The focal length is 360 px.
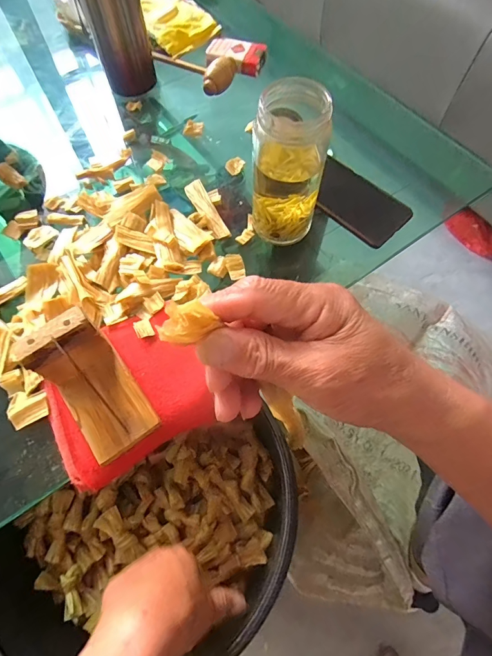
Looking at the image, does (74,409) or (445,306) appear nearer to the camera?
(74,409)

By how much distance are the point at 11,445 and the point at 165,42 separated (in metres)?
0.58

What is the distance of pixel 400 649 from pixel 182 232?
750mm

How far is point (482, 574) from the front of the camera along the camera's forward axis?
0.28m

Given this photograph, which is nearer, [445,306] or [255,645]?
[255,645]

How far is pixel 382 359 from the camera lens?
0.18m

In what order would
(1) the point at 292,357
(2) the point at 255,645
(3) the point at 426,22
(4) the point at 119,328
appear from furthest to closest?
(3) the point at 426,22 → (2) the point at 255,645 → (4) the point at 119,328 → (1) the point at 292,357

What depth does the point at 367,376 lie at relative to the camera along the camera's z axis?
0.580ft

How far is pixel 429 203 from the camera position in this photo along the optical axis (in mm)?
639

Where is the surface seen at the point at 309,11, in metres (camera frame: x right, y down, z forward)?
(0.158, -0.787, 0.900)

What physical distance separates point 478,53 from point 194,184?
0.61m

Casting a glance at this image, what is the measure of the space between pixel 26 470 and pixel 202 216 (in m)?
0.32

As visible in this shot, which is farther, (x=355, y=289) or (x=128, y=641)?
(x=355, y=289)

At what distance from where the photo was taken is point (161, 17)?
56.1cm

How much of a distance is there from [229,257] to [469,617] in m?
0.38

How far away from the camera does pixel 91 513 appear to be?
42.1 cm

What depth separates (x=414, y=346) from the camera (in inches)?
28.79

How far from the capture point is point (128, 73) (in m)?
0.52

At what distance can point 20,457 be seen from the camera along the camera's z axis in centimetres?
33.0

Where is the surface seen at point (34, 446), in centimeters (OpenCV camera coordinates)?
(-19.6, 11.0, 33.4)

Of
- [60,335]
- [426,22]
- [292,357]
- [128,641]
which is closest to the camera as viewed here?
[292,357]

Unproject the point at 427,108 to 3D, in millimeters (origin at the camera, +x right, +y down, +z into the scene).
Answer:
(399, -482, 795)

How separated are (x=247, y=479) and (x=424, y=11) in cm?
89.7
